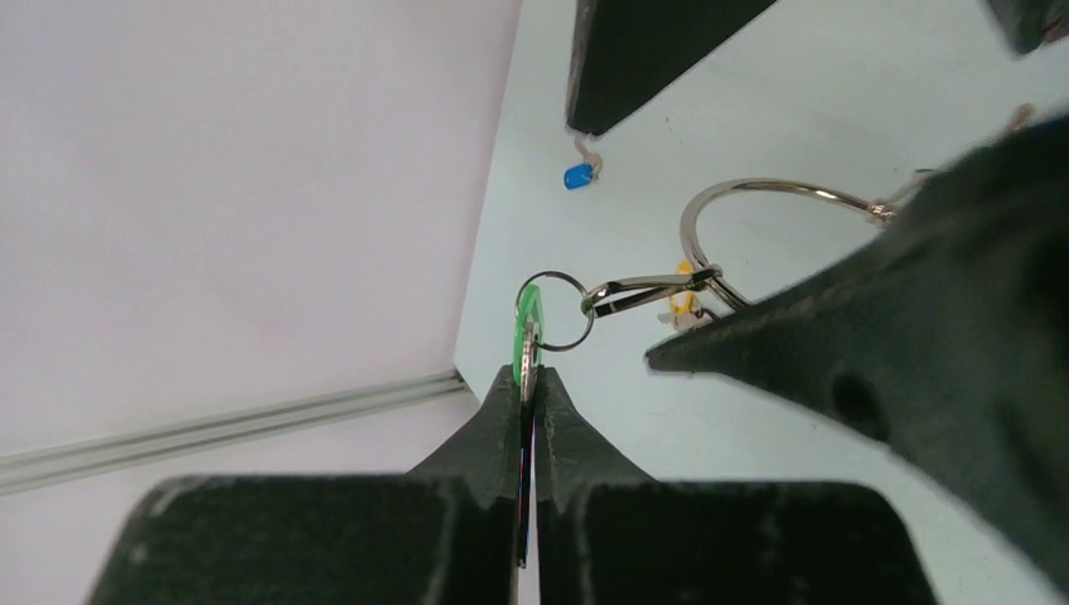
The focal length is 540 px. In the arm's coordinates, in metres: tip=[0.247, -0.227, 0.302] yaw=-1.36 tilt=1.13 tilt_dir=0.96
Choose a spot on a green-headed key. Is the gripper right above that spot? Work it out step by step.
Green-headed key: pixel (527, 330)
Spot straight below the gripper: (951, 291)
Gap right in the picture ≈ 0.020 m, after correcting for the viewing angle (in raw pixels, the point is left of the landing spot)
Gap up in the picture ≈ 0.016 m, after correcting for the viewing angle (in raw pixels, the point is below the landing spot)
Picture right, in the arm's axes = (cos(yaw), sin(yaw)) = (cos(-1.36), sin(-1.36)) = (0.209, -0.978)
Picture up, in the arm's axes = (-sin(yaw), cos(yaw)) = (0.978, 0.209)
Move = gap right × picture right + gap up × picture up = 0.020 × (0.209, -0.978) + 0.016 × (0.978, 0.209) = (0.020, -0.016) m
New position = tip + move = (0.247, -0.227) + (0.020, -0.016) = (0.267, -0.243) m
Length of the move = √(0.020² + (-0.016)²) = 0.026 m
Lined up (within 0.02 m)? 0.026 ≥ 0.02, so no
